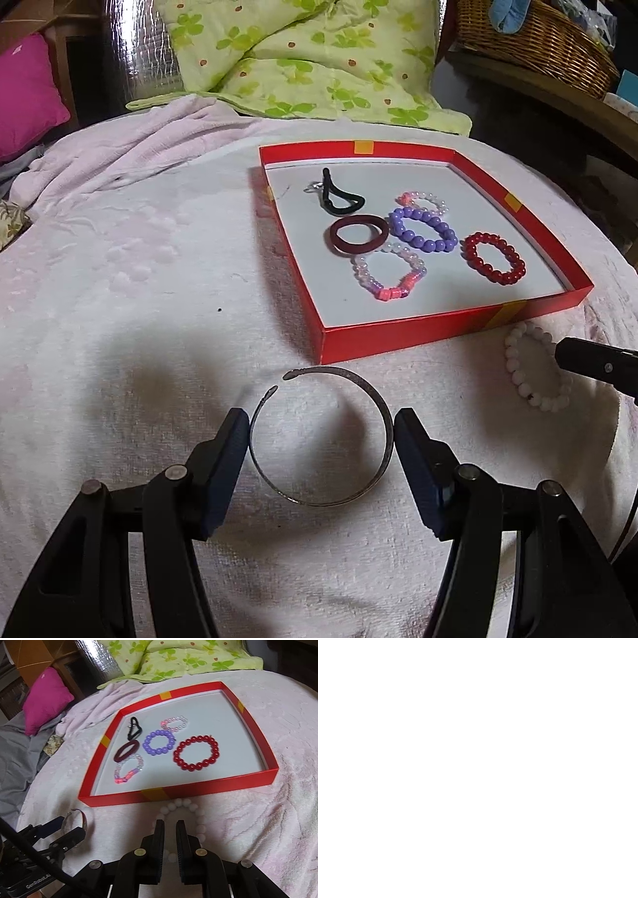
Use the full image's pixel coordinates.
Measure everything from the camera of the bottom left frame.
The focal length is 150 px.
At what distance from the camera does the spot at pixel column 199, row 682 appear?

Depth: 39.8 centimetres.

For the spot at pixel column 181, row 718 and the spot at pixel column 214, row 789, how much farther from the camera is the first?

by 11.7 centimetres

Distance from the spot at pixel column 199, row 682 to the spot at pixel column 50, row 766?

Roughly 61.0 centimetres in a straight line.

Of the spot at pixel column 110, row 687 and the spot at pixel column 107, row 833, which sits deeper in the scene?

The spot at pixel column 110, row 687 is deeper.

How far is it from the spot at pixel column 107, row 833 over to the spot at pixel column 214, row 789?

It's about 14.8 centimetres.

Roughly how far is the spot at pixel column 181, row 718 from the spot at pixel column 110, row 687 in the actual scene?

Roughly 41.0 centimetres.

What is the distance between the camera and the spot at pixel column 158, row 683?

52.1 centimetres or so.

